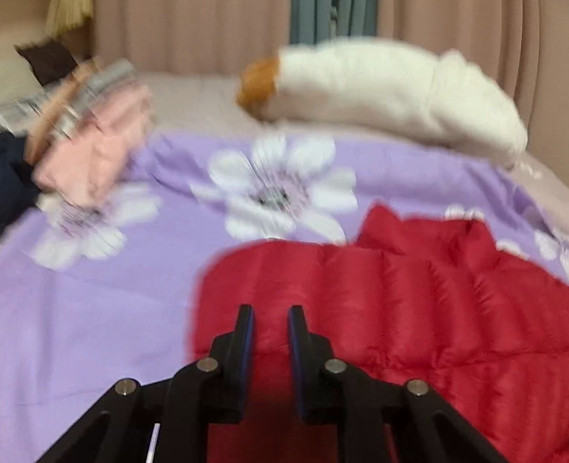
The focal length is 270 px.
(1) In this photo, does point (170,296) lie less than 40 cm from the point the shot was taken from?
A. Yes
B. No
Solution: A
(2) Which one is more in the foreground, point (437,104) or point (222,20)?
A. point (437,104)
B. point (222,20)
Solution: A
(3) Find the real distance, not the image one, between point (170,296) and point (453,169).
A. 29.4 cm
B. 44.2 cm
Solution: B
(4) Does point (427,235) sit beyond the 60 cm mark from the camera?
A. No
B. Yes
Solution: A
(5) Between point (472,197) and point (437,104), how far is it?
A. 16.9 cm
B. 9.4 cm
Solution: A
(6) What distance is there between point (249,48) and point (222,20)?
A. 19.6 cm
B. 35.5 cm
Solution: A
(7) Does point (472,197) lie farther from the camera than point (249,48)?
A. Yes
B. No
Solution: B
